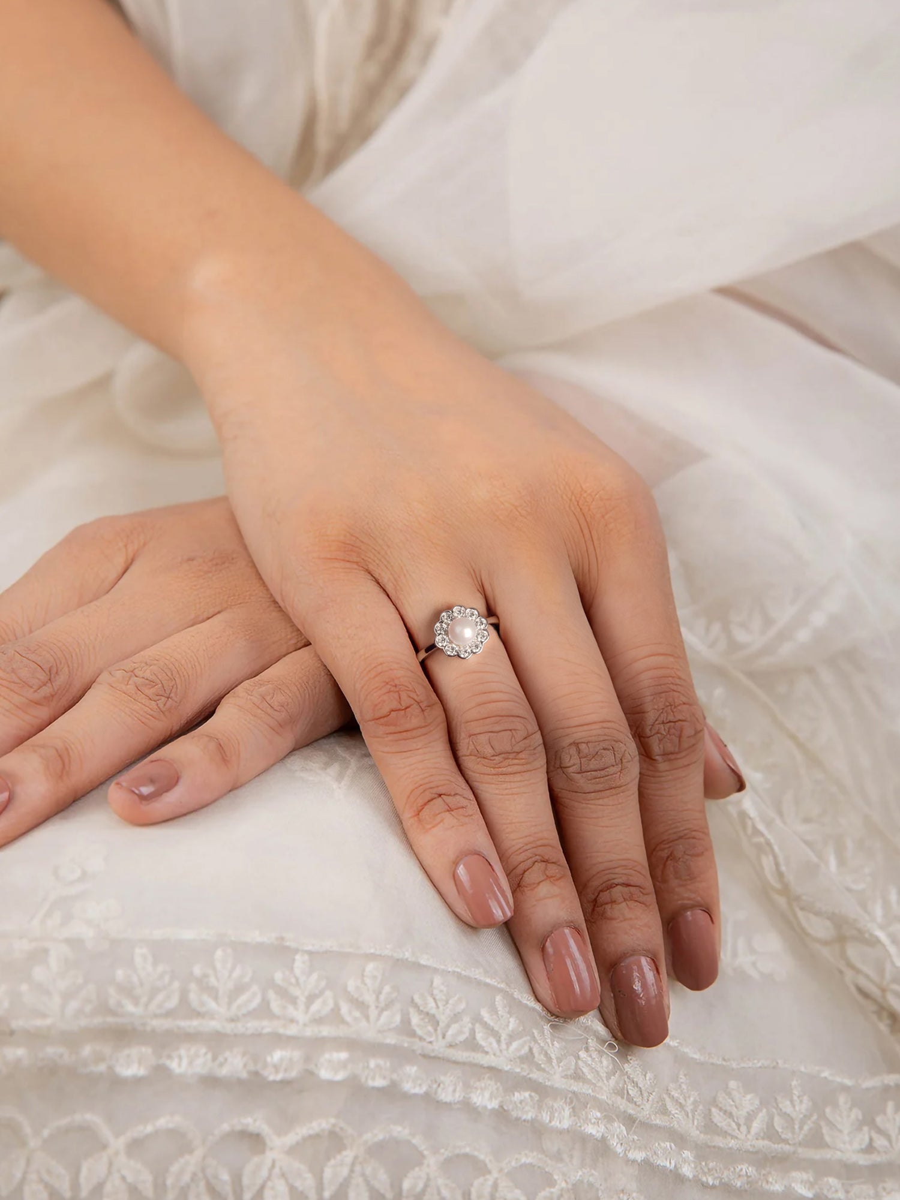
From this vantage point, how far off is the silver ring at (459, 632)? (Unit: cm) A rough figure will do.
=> 26
